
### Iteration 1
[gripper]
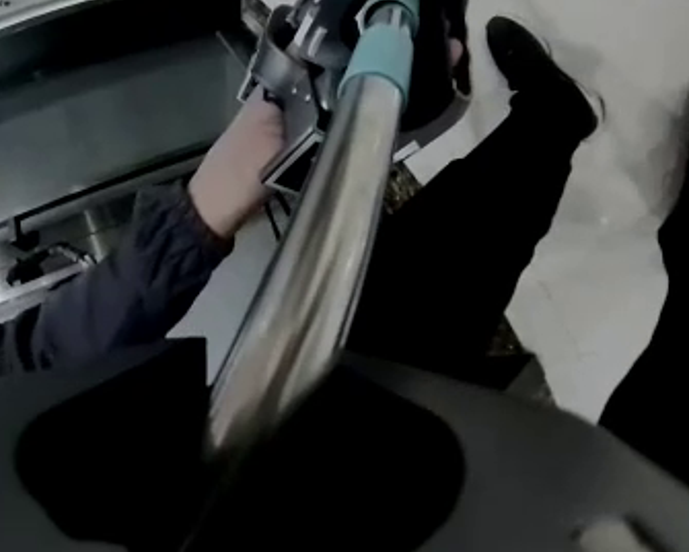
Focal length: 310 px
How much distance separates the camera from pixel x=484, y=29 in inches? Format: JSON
{"value_in": 19.7}

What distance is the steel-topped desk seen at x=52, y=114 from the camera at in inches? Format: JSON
{"value_in": 25.6}

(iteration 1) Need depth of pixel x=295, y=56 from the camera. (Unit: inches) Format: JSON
{"value_in": 6.0}

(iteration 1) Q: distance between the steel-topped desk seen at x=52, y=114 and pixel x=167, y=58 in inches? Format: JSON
{"value_in": 20.1}


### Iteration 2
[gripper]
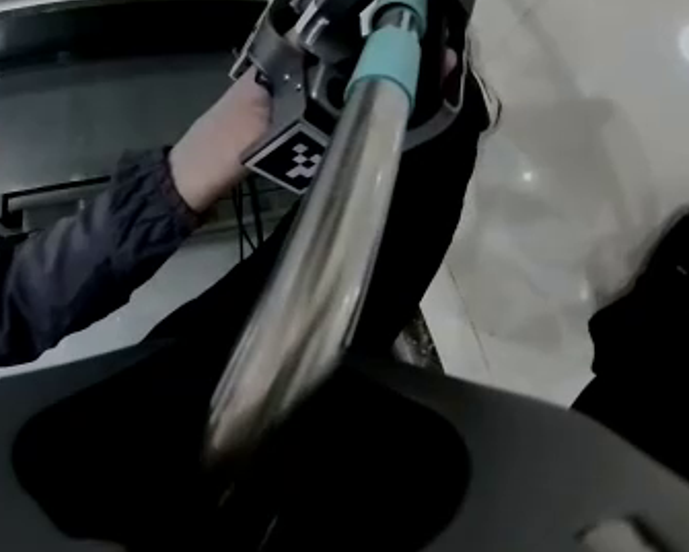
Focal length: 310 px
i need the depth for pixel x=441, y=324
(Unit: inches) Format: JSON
{"value_in": 34.0}

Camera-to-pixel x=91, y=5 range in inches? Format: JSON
{"value_in": 23.1}

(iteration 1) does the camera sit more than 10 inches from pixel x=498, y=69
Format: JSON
{"value": true}


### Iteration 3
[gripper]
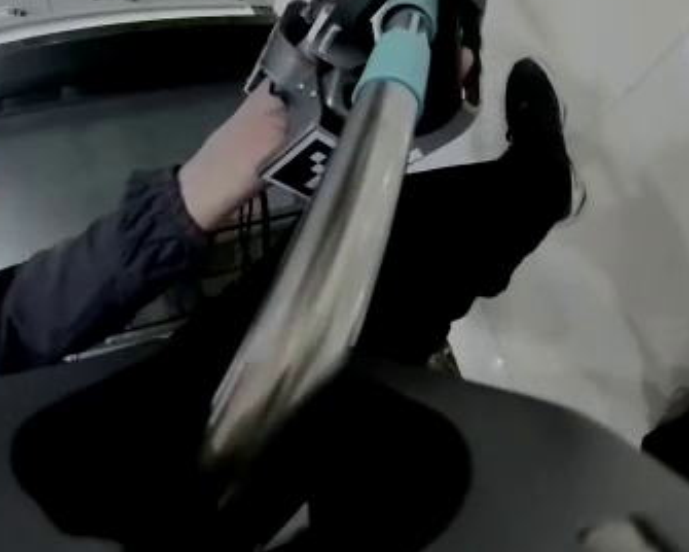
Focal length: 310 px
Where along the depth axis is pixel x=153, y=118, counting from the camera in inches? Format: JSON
{"value_in": 32.5}

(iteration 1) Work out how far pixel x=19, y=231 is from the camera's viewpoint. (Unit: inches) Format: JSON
{"value_in": 20.6}

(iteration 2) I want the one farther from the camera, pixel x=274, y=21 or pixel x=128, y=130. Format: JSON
{"value": "pixel x=128, y=130"}

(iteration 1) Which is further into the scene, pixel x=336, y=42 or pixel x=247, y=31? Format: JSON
{"value": "pixel x=247, y=31"}

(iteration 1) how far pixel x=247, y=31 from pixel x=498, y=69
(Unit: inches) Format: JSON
{"value_in": 43.3}

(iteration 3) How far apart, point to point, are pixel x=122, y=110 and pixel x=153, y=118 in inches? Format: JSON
{"value_in": 4.9}

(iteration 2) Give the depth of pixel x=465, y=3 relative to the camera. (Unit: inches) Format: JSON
{"value_in": 5.4}

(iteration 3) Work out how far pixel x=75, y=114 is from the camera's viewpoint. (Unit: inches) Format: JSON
{"value_in": 27.1}

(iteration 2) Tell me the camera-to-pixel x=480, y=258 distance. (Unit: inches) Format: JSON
{"value_in": 28.0}

